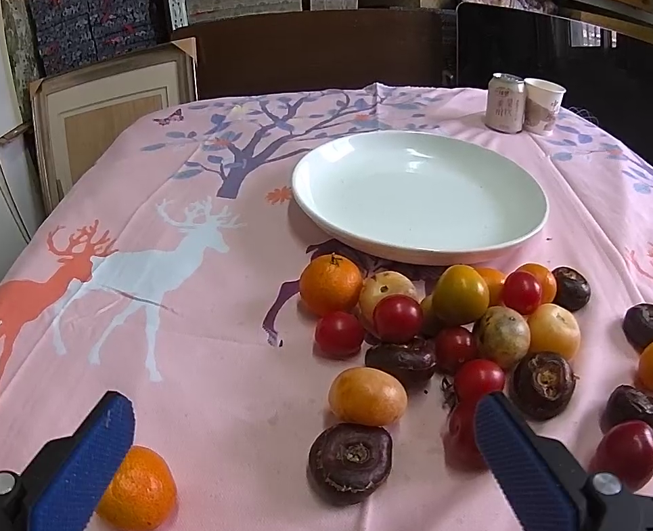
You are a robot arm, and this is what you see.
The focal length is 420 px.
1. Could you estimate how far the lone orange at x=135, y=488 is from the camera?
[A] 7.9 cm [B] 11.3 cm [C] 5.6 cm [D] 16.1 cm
D
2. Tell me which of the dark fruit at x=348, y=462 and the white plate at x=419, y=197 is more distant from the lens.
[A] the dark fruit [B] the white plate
B
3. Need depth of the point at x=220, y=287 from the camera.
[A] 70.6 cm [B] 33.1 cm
B
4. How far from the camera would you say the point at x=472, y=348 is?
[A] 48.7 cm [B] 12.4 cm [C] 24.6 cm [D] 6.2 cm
C
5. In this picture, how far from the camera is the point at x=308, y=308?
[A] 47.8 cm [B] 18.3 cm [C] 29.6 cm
C
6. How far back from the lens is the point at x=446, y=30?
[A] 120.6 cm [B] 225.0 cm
A
